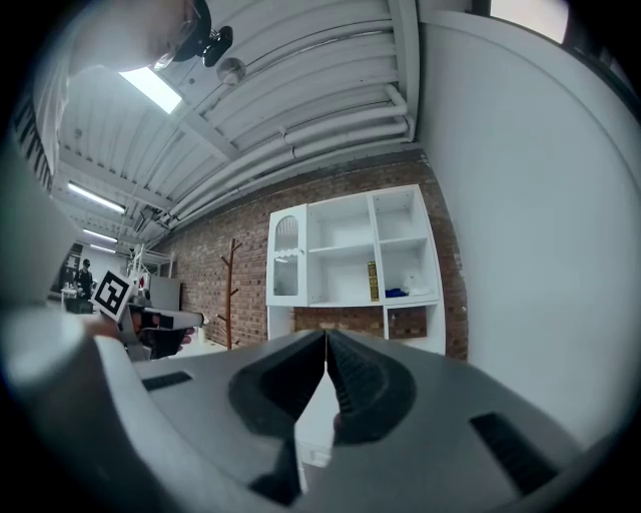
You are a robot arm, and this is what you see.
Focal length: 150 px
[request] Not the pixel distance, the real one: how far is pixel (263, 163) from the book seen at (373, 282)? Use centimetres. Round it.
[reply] Around 144 cm.
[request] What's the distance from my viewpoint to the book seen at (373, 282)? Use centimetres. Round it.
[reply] Around 82 cm.
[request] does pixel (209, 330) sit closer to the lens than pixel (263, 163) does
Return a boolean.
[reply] False
